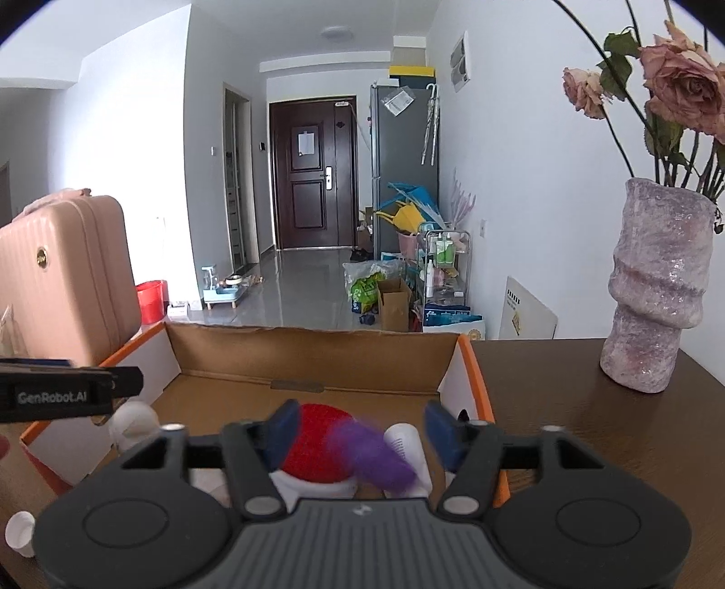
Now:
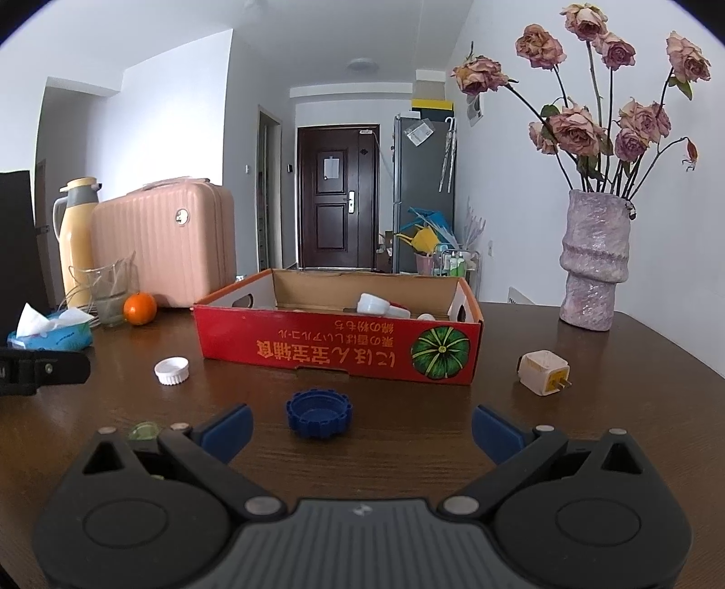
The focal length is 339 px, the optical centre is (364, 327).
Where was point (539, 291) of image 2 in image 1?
[547, 289]
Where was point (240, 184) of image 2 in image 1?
[206, 168]
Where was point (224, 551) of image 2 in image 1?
on the gripper
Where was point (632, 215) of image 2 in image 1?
[717, 227]
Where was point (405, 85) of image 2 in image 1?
[383, 54]
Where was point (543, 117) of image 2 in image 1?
[607, 53]
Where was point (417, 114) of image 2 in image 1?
[395, 82]
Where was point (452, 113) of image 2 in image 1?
[434, 80]
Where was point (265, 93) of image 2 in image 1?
[231, 68]
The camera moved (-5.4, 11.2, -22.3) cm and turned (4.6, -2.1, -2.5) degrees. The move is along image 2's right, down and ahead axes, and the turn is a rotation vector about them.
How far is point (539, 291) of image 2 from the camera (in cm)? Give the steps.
In image 1: (547, 289)
Lens distortion: too large to triangulate
Estimated depth: about 116.4 cm
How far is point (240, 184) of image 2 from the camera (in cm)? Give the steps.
In image 1: (206, 168)
Lens distortion: too large to triangulate
Estimated depth: about 283.5 cm
